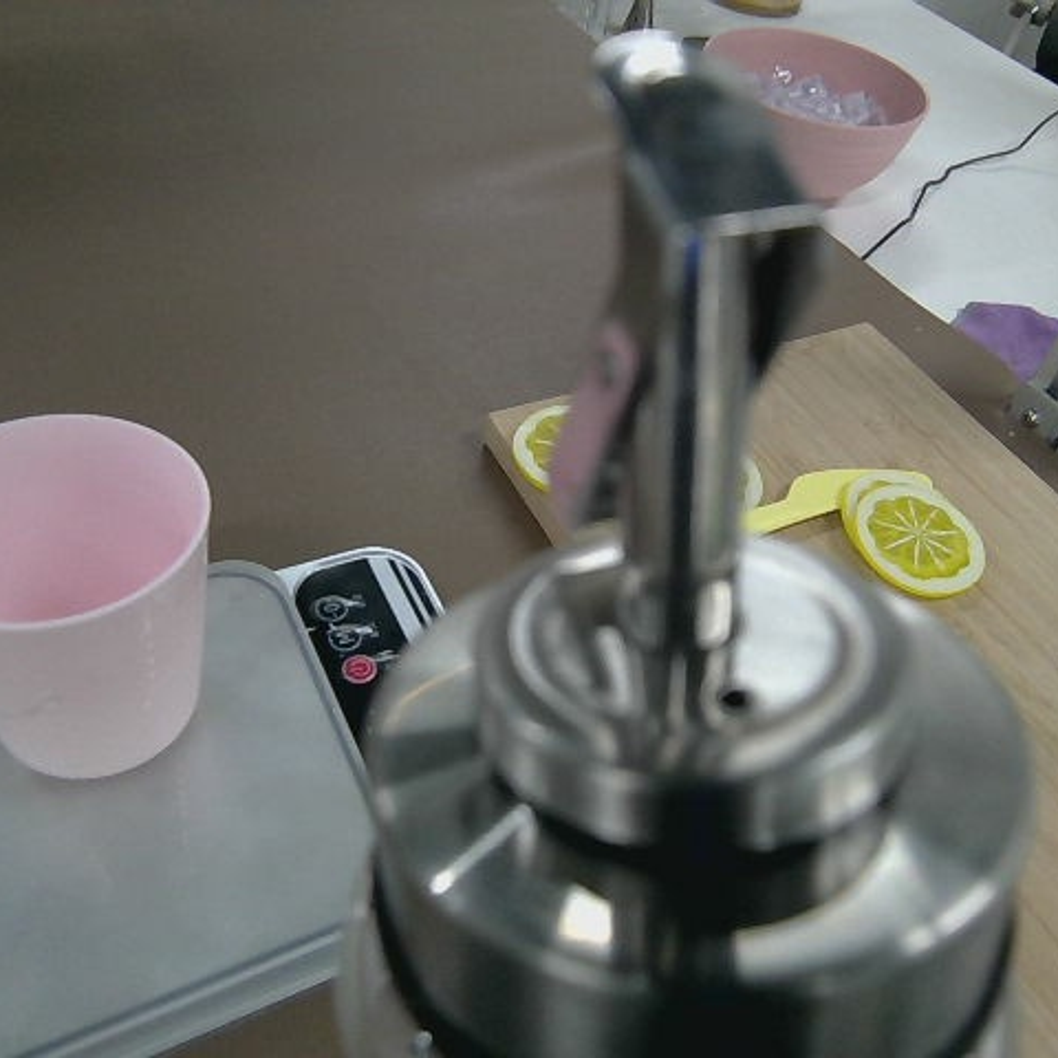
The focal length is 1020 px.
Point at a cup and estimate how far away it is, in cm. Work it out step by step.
Pixel: (40, 545)
Edge pixels: (42, 417), (42, 772)
Span in pixels = 772 - 417 = 355 px
Physical span ~ 9.9 cm
Distance = focal length * physical span / span in pixels = 1020 * 9.9 / 355 = 28.4 cm
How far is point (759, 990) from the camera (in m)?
0.11
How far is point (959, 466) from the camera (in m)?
0.49
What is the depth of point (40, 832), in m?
0.28
